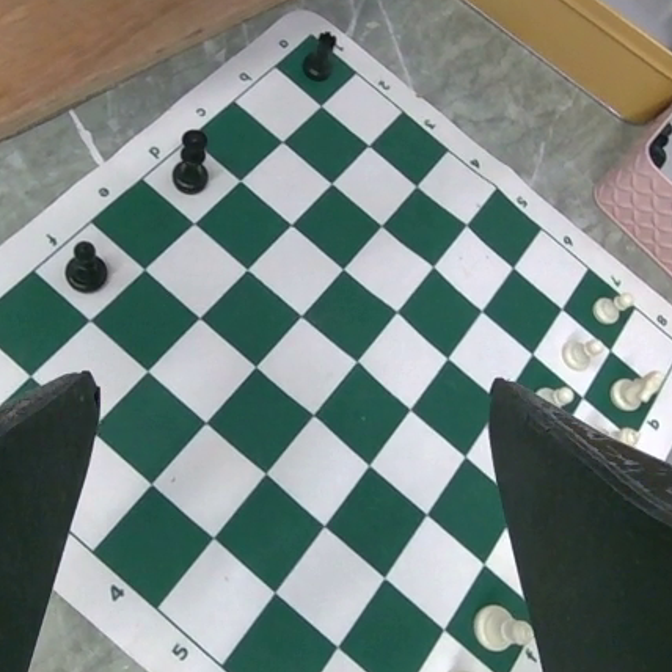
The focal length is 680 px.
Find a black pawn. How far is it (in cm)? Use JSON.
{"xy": [87, 270], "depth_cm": 31.9}
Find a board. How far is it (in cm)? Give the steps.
Pixel: (368, 278)
Opposite edges: (104, 631), (498, 162)
Apparent size = √((498 − 104)² + (631 − 162)²) = 613 px
Actual size ≈ 33.1 cm
Depth = focal length × actual size ÷ apparent size = 680 × 33.1 ÷ 613 = 36.7 cm
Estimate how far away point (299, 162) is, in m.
0.384
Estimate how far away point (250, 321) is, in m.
0.344
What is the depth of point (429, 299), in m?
0.374
